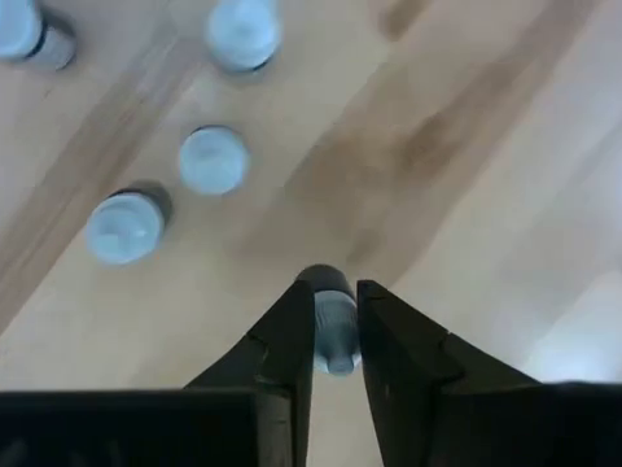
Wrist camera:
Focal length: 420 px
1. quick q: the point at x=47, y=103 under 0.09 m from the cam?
No.
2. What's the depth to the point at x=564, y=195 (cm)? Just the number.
17.2
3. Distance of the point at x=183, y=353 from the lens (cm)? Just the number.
15.6
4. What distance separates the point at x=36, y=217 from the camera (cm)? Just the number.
13.6
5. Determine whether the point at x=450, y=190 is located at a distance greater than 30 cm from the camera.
No.
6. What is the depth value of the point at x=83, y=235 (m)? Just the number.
0.140
